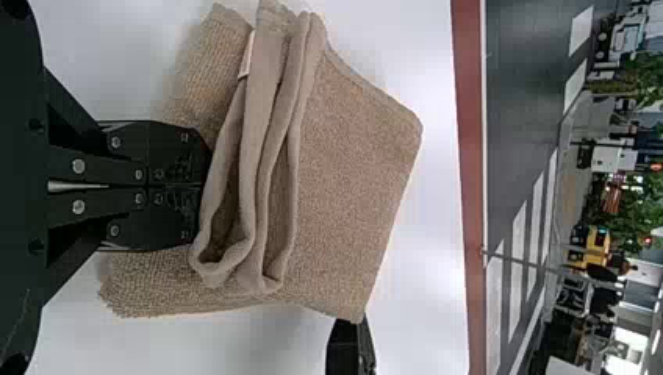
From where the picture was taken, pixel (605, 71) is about 7.115 meters away.
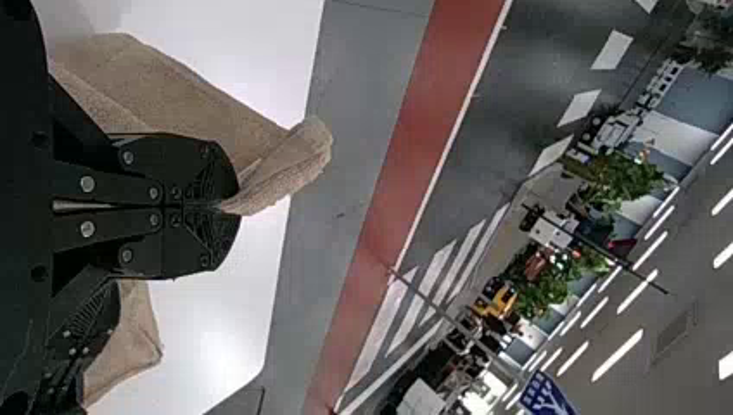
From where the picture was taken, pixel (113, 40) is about 0.316 meters away.
